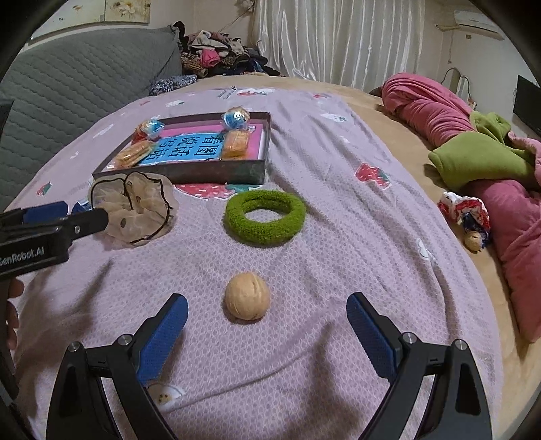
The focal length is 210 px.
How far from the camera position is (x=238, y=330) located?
5.39 inches

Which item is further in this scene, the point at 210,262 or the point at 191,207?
the point at 191,207

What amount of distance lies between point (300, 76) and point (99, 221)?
2.529 meters

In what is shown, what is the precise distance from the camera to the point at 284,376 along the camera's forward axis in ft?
0.380

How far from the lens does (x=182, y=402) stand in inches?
3.77

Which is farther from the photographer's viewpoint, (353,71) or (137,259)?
(353,71)

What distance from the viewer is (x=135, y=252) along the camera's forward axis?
17.4 centimetres

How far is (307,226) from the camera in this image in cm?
20.3

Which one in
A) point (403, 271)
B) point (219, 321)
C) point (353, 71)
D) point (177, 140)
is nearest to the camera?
point (219, 321)

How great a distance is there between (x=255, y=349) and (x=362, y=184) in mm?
239

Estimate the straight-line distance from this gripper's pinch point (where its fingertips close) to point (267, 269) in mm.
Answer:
43

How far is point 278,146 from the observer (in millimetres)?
335

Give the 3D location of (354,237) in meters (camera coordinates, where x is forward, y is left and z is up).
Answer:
(0.195, -0.086, -0.001)

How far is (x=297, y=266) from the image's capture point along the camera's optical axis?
0.173 metres

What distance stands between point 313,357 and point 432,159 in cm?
45.9

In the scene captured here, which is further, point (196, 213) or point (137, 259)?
point (196, 213)

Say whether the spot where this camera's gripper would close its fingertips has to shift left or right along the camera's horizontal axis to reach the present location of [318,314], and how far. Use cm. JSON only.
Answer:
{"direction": "right", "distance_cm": 3.6}

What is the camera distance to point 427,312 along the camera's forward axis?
137 millimetres

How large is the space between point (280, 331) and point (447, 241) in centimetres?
24.4

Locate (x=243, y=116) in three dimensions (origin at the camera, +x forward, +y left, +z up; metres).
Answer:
(0.343, 0.047, 0.226)

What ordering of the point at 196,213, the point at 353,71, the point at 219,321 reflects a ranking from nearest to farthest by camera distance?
1. the point at 219,321
2. the point at 196,213
3. the point at 353,71

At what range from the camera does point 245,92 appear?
0.638 metres

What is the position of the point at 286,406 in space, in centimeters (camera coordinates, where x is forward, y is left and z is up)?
(10.2, -1.1, -11.0)

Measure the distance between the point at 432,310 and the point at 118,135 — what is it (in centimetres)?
71.1

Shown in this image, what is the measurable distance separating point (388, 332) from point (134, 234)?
21.6 centimetres

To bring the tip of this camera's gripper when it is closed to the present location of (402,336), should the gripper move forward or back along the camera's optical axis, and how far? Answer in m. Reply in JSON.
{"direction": "back", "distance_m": 0.062}

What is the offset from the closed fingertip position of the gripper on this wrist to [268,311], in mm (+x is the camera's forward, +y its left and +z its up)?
(19, 1, -19)
